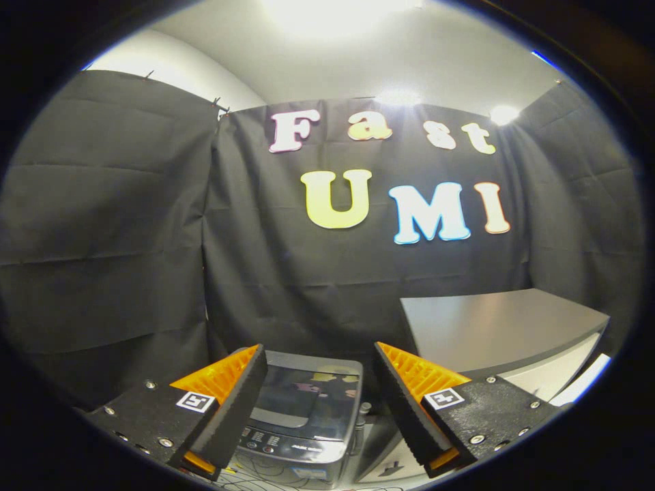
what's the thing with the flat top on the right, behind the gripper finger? a gray-topped table or cabinet
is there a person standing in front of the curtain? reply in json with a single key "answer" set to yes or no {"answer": "no"}
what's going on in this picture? a two-fingered gripper with orange and black fingers is pointed at a room hung with black cloth, with colorful letters on it, a dark machine with a control panel and a gray-topped table.
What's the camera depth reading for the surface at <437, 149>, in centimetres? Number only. 96.5
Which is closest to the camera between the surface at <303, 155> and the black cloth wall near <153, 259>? black cloth wall near <153, 259>
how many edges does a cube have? a cube has 12 edges.
